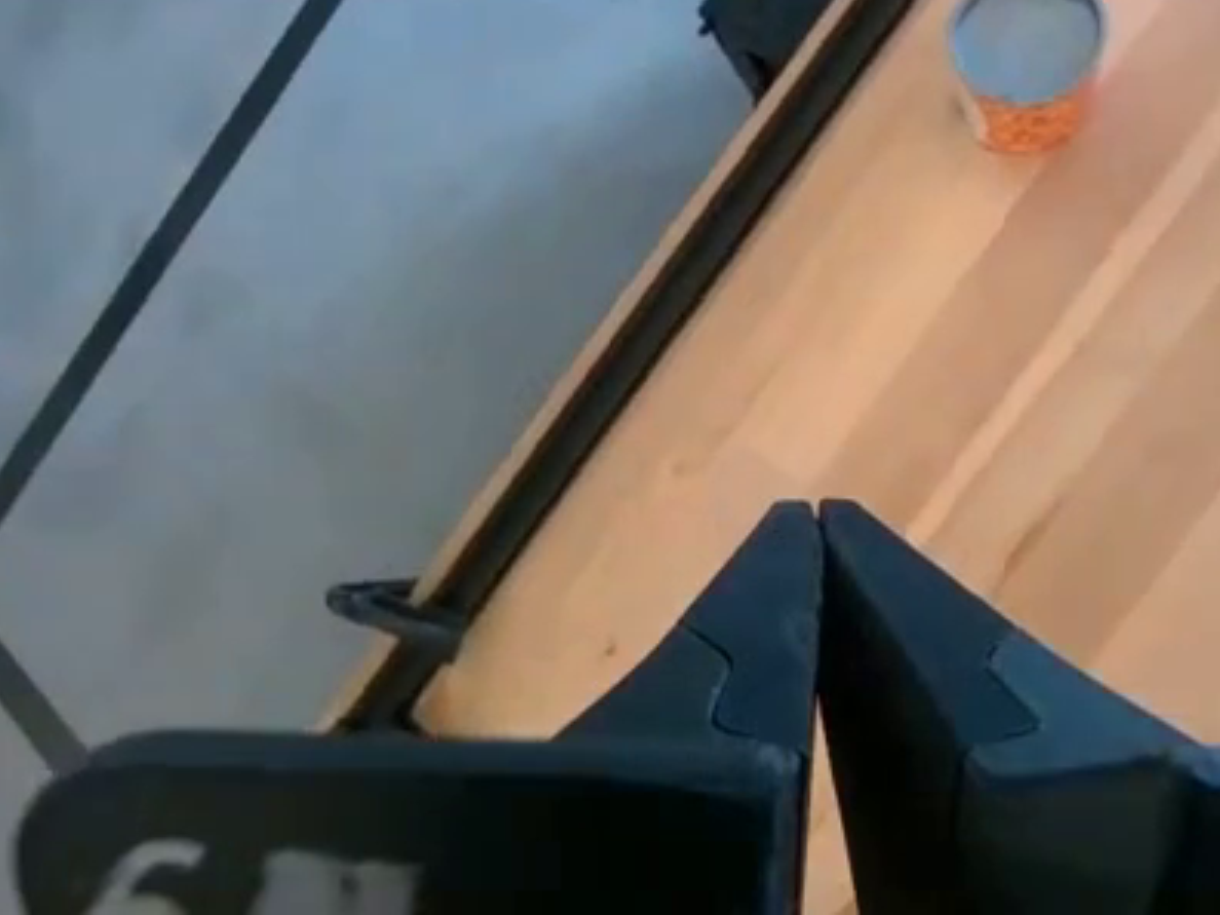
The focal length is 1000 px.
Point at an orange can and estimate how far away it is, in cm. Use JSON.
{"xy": [1027, 23], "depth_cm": 42.0}
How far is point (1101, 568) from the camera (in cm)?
42.6
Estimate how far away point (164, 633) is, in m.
1.600
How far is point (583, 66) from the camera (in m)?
1.545
